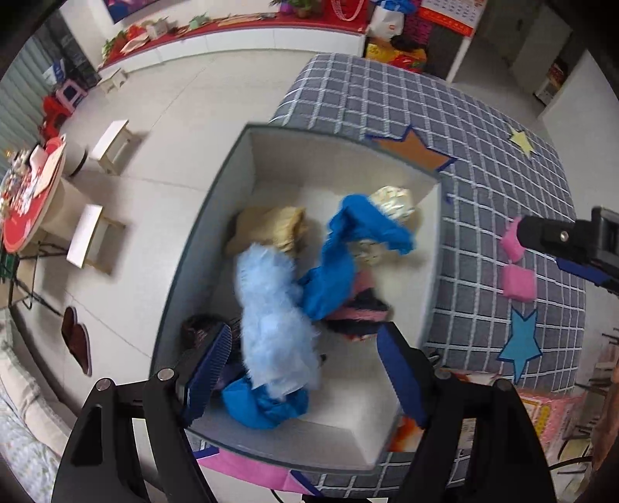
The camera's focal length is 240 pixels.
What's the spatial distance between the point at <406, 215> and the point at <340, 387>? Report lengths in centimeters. Approximately 19.6 cm.
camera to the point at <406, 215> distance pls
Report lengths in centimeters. Approximately 21.4 cm.
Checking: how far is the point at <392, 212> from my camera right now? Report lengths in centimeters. Approximately 21.7 cm.
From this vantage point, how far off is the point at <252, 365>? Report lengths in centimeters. Approximately 15.5 cm.
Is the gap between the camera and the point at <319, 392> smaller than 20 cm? No.
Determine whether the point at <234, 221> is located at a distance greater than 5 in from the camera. Yes.
